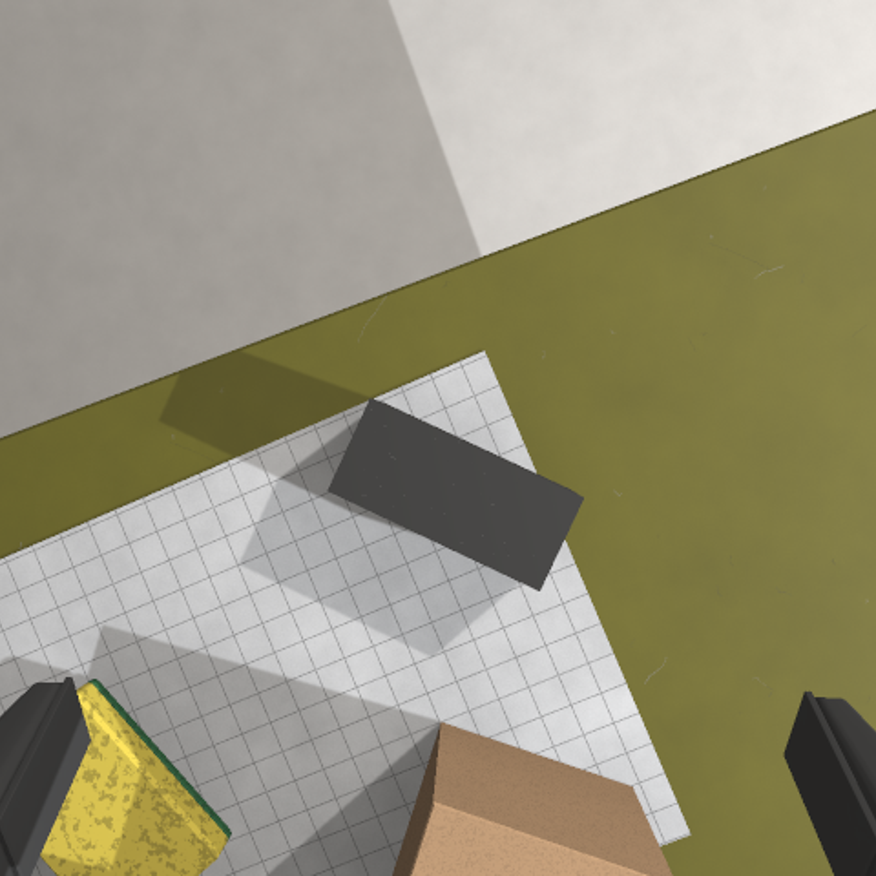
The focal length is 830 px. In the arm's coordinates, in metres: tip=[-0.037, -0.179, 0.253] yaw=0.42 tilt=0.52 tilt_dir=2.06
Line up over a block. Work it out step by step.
Block: pixel (455, 493)
Where the gripper would land: (460, 503)
Gap right in the image ≈ -0.002 m
Gap up in the image ≈ 0.004 m
Image right, in the arm's axes = (cos(yaw), sin(yaw)) = (cos(0.42), sin(0.42)) = (0.913, 0.408)
Image up, in the arm's axes = (-sin(yaw), cos(yaw)) = (-0.408, 0.913)
Move = gap right × image right + gap up × image up = -0.002 × (0.913, 0.408) + 0.004 × (-0.408, 0.913) = (-0.003, 0.003) m
New position = tip + move = (-0.037, -0.179) + (-0.003, 0.003) = (-0.040, -0.176) m
Length of the move = √((-0.003)² + 0.003²) = 0.004 m
Lined up before the move (within 0.02 m)? 0.004 < 0.02, so yes
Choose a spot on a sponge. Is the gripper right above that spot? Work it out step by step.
Sponge: pixel (130, 805)
Where the gripper would land: (460, 503)
Gap right in the image ≈ -0.166 m
Gap up in the image ≈ -0.159 m
Image right, in the arm's axes = (cos(yaw), sin(yaw)) = (cos(0.42), sin(0.42)) = (0.913, 0.408)
Image up, in the arm's axes = (-sin(yaw), cos(yaw)) = (-0.408, 0.913)
Move = gap right × image right + gap up × image up = -0.166 × (0.913, 0.408) + (-0.159) × (-0.408, 0.913) = (-0.087, -0.213) m
New position = tip + move = (-0.037, -0.179) + (-0.087, -0.213) = (-0.124, -0.392) m
Length of the move = √((-0.087)² + (-0.213)²) = 0.230 m
Lined up (within 0.02 m)? 0.230 ≥ 0.02, so no
